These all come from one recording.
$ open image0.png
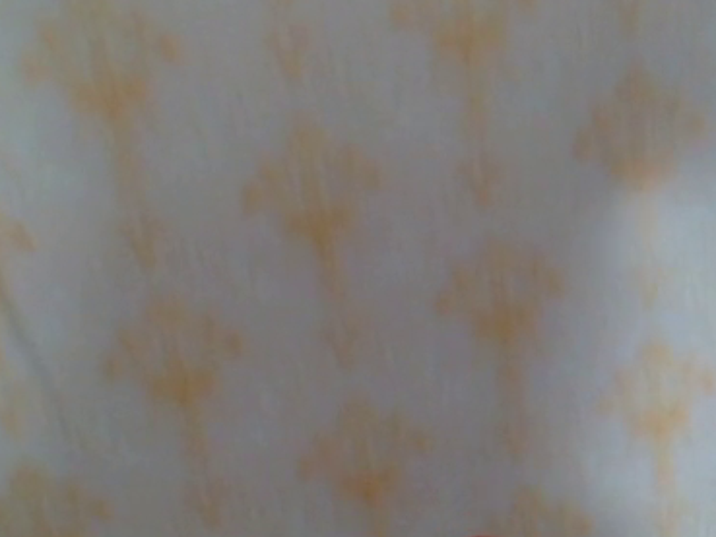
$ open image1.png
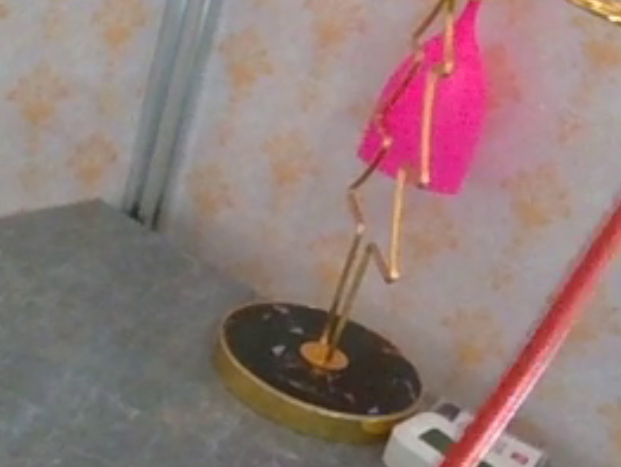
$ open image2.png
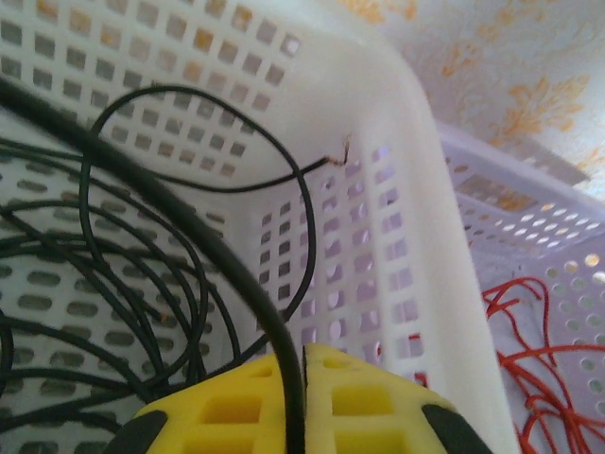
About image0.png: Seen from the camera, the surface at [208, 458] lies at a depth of 33.3 centimeters.
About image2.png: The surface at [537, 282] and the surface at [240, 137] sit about 25.3 centimeters from each other.
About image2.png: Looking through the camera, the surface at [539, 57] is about 22.0 centimeters away.
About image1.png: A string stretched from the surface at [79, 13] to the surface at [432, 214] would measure 31.7 centimeters.
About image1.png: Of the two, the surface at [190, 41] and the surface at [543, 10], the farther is the surface at [190, 41].
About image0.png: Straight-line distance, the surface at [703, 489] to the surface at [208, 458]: 23.9 centimeters.
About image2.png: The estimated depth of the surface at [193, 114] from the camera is 16.4 centimeters.
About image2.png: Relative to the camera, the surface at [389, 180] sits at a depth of 13.3 centimeters.
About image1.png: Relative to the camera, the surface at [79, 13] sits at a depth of 75.3 centimeters.
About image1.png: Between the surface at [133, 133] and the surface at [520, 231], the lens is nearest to the surface at [520, 231].
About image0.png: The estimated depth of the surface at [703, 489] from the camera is 35.9 centimeters.
